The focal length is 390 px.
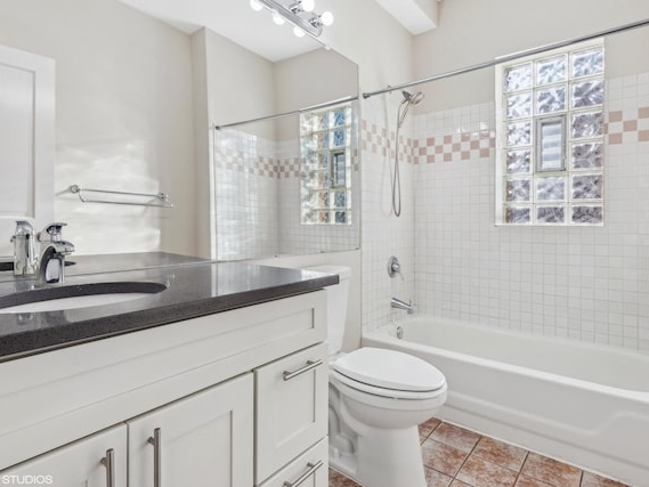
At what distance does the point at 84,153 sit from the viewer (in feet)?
3.69

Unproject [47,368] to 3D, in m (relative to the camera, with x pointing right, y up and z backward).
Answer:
(-0.41, -0.18, -0.57)

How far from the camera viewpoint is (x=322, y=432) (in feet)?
3.64

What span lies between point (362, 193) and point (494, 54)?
1296 millimetres

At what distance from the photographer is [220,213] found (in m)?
1.54

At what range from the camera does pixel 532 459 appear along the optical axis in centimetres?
178

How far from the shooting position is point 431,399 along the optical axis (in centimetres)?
145

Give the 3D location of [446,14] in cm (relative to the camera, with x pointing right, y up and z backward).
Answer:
(86, 162, -273)

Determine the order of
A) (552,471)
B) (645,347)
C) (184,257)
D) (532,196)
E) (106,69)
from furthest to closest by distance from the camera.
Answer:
(532,196), (645,347), (552,471), (184,257), (106,69)

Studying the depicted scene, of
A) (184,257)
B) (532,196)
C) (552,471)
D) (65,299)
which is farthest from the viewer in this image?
(532,196)

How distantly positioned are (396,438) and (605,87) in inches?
87.5

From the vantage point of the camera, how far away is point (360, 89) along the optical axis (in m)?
2.37

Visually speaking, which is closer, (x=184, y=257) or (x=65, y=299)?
(x=65, y=299)

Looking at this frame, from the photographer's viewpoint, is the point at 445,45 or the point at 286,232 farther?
the point at 445,45

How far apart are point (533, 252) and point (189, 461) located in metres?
2.35

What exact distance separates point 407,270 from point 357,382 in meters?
1.44

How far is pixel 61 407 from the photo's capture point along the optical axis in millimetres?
585

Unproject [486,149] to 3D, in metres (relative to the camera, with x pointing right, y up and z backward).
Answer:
(1.09, 0.63, -2.60)

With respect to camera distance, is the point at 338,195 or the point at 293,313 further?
the point at 338,195

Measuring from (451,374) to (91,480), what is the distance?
1.82 m

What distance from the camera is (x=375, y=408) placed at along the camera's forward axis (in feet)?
4.92

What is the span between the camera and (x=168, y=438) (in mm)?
716

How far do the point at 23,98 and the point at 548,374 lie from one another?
2.24 metres
